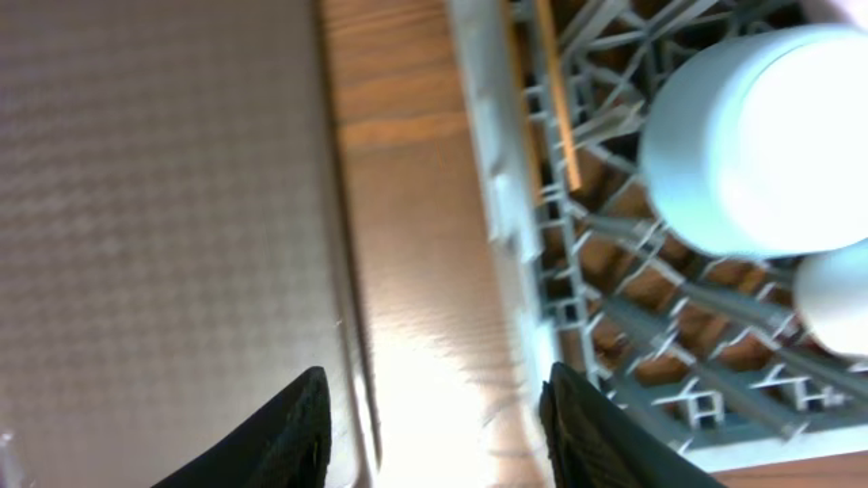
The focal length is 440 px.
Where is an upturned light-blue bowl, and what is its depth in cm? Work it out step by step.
Pixel: (760, 143)
Opposite edges: (752, 35), (752, 258)
Apparent span = 258 - 35 = 223 px
Actual span ≈ 10.1 cm
Depth = focal length · actual span / apparent span = 440 · 10.1 / 223 = 19.9 cm
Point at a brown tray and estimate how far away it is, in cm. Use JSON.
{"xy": [149, 204], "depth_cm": 30.4}
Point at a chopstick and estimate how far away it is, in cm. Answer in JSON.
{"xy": [559, 94], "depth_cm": 25.9}
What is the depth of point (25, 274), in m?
0.313
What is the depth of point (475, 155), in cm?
29.1
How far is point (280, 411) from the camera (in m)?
0.072
